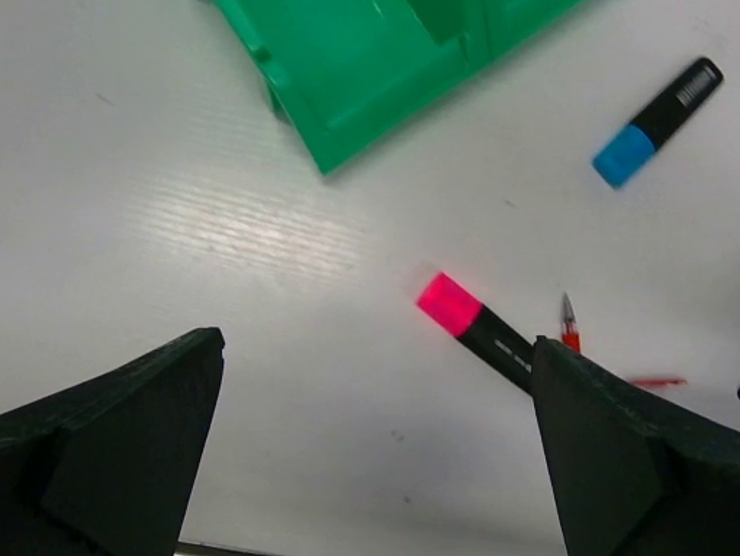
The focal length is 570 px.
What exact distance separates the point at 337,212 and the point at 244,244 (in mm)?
59

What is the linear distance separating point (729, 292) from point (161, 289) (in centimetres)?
36.3

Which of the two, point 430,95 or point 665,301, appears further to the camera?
point 665,301

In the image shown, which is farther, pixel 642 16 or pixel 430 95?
pixel 642 16

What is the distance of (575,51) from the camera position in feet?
1.194

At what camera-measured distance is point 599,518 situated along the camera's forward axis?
3.79 inches

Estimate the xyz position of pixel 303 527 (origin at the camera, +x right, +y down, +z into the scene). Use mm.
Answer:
(-39, 150, 342)

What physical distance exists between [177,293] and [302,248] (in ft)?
0.255

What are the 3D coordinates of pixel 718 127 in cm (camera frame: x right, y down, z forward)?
(23.4, -10.1, 36.9)

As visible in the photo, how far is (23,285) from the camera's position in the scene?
13.19 inches

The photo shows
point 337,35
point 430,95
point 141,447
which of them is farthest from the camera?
point 337,35

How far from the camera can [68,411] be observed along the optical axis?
3.62 inches

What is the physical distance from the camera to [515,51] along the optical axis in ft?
1.185

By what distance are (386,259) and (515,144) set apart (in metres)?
0.111

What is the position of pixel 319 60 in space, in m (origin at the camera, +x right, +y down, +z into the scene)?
(-0.030, -0.132, 0.347)

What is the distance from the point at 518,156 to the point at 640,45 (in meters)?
0.114

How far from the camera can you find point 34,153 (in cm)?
33.8

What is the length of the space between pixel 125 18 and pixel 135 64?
28 millimetres

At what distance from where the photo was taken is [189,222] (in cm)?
34.3

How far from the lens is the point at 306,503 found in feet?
1.124

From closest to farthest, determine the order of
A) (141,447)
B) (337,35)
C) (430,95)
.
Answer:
(141,447) < (430,95) < (337,35)

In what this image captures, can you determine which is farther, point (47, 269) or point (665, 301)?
point (665, 301)

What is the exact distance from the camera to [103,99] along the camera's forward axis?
34.2 cm
